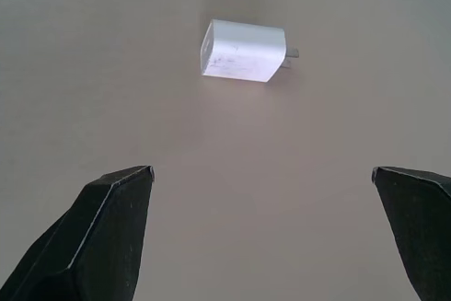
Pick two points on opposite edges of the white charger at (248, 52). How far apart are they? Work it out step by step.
Real span ≈ 3.6 cm
Endpoints: (246, 79), (252, 25)
Apparent span = sqrt((252 - 246)^2 + (79 - 25)^2) = 54 px
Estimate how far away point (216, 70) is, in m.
0.239
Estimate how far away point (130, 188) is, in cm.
8.5
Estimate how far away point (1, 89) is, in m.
0.199
